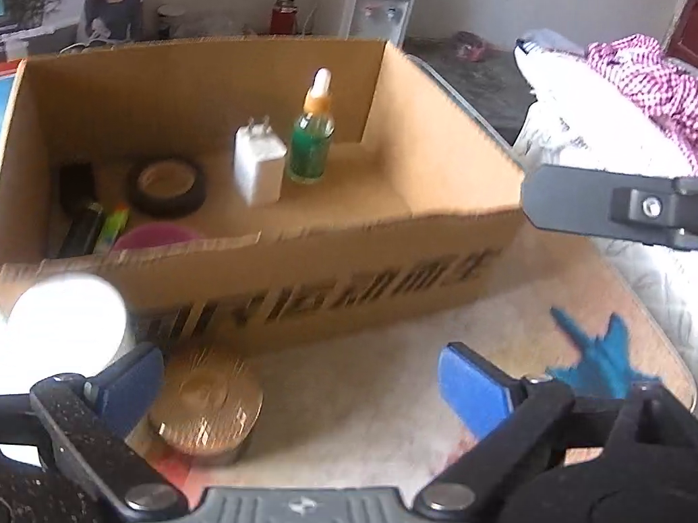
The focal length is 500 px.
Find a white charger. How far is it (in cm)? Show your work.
Location: (261, 151)
Edge pixels: (260, 123), (260, 205)
Apparent size = 205 − 123 = 82 px
Real size ≈ 6.8 cm
Distance = focal length × real size ÷ apparent size = 500 × 6.8 ÷ 82 = 41.5 cm
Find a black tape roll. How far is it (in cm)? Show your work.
Location: (167, 188)
Edge pixels: (127, 187), (206, 187)
Apparent size = 206 − 127 = 79 px
Real size ≈ 6.5 cm
Distance = focal length × real size ÷ apparent size = 500 × 6.5 ÷ 79 = 41.1 cm
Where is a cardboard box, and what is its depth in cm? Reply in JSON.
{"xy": [444, 170], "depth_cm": 38.5}
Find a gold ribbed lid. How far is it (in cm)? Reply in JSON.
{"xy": [208, 404], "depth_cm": 24.3}
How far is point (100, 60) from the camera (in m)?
0.356
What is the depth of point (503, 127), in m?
1.629
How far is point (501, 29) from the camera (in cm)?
209.2
